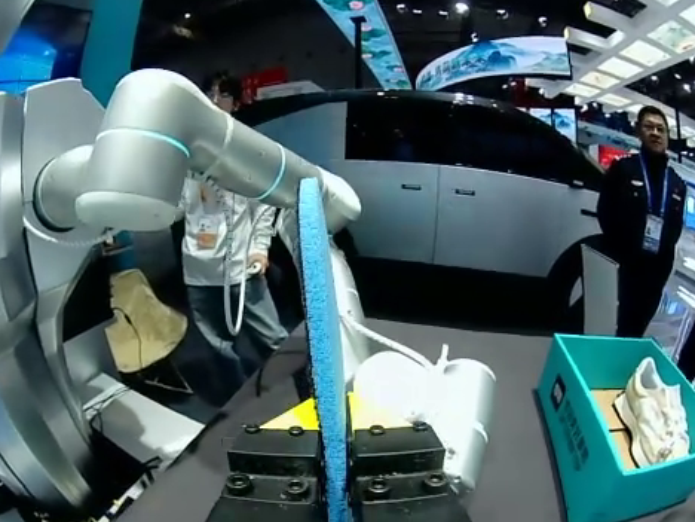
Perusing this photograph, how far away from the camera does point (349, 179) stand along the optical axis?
100.70 inches

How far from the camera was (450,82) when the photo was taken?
15.453ft

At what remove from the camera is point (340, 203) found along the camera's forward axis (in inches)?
23.32

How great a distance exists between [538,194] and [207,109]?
8.192 ft

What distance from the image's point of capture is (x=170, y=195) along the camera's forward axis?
30.0 cm

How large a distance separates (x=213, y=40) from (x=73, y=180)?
23.223 feet

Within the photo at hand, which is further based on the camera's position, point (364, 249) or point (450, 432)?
point (364, 249)

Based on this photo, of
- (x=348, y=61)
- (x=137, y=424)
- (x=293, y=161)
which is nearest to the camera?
(x=293, y=161)

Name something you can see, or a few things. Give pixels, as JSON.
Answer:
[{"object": "insole", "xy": [325, 384]}]

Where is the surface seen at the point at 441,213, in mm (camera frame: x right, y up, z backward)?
(750, 385, -2422)

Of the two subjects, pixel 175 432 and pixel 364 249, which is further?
pixel 364 249

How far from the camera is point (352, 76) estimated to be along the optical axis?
16.459ft

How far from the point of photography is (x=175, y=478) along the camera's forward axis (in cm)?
34.5

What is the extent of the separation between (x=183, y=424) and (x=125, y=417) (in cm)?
21.1

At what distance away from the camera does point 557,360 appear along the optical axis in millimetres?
483

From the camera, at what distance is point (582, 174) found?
2018 mm

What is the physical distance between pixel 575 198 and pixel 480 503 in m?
2.545

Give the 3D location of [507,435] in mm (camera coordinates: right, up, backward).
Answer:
(293, -307, -452)
